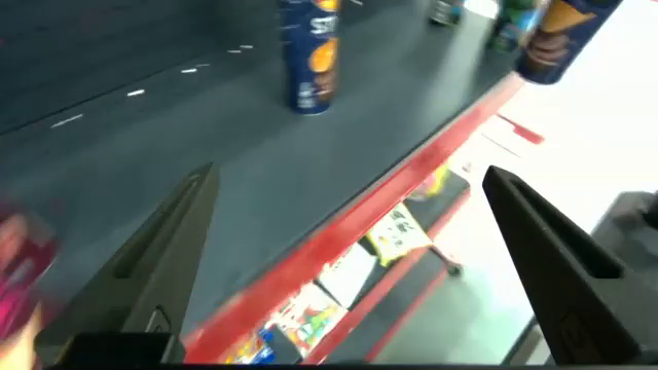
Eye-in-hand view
The spot at [175, 168] is how far from the camera (millimeters)? Reply in plain English.
I'd estimate 395 millimeters.
By what amount is the spot at [327, 61] deeper than the spot at [105, 231] (millimeters)? Reply in plain English.
68 millimeters.
the depth at the spot at [366, 290] (millimeters)? Reply in plain English.
Maybe 731 millimeters.
